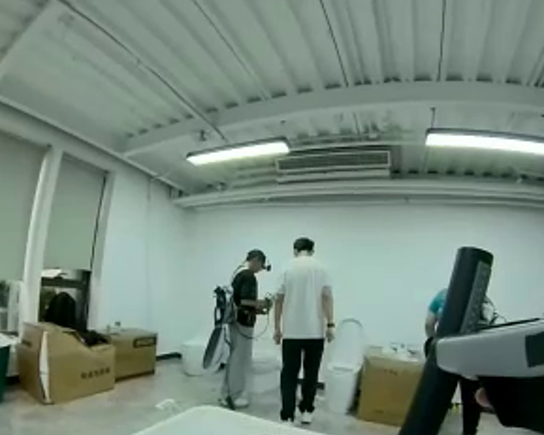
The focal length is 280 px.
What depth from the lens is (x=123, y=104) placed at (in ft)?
8.829

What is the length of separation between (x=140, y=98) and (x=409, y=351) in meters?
3.678

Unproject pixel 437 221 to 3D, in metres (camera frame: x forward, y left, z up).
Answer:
(3.240, -1.993, 0.035)

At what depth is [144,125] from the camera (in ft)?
10.110

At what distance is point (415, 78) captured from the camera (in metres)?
2.128

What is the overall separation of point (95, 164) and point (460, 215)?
4362 mm

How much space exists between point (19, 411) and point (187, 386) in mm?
1673

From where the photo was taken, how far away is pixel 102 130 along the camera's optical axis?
9.884ft

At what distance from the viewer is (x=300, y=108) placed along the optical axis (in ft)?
8.005

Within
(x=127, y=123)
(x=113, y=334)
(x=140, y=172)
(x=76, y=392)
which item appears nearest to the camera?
(x=76, y=392)

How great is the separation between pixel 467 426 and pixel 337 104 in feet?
9.383

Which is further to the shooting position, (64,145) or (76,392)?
(64,145)

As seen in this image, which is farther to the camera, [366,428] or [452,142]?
[452,142]

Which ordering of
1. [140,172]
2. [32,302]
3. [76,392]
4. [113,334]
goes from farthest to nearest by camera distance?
[140,172]
[113,334]
[32,302]
[76,392]

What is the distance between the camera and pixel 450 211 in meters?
3.219

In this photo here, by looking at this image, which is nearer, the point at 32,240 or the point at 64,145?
the point at 32,240

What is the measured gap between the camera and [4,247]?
2184 millimetres

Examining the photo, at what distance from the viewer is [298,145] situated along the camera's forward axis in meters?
3.063

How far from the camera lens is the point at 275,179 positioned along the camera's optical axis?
3796mm

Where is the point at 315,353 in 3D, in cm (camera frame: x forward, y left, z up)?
(210.3, -36.2, -108.3)

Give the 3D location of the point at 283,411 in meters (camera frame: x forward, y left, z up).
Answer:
(2.005, -0.104, -1.609)

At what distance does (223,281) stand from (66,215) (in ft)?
7.285

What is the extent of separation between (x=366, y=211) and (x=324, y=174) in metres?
0.794
